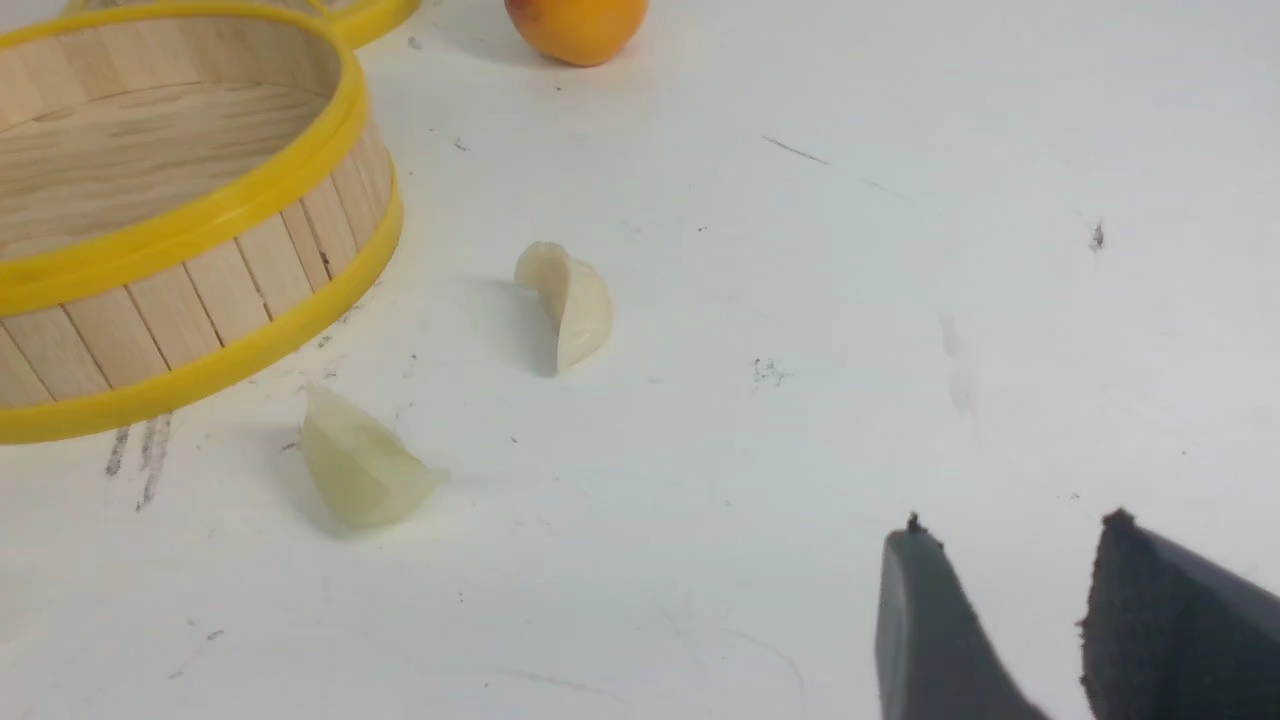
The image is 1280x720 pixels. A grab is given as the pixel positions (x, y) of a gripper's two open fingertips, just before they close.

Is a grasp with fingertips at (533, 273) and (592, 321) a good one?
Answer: No

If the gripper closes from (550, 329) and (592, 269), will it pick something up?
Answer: No

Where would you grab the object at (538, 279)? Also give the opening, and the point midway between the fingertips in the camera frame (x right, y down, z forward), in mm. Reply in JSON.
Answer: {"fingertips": [[519, 315], [629, 284]], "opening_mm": 43, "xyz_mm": [-32, -29, 342]}

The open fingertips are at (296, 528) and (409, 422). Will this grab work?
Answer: Yes

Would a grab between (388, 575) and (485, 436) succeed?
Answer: No

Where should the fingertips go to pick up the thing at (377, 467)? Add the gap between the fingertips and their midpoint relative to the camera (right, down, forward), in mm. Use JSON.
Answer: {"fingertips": [[289, 531], [414, 419]], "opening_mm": 53, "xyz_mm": [-95, 30, 286]}

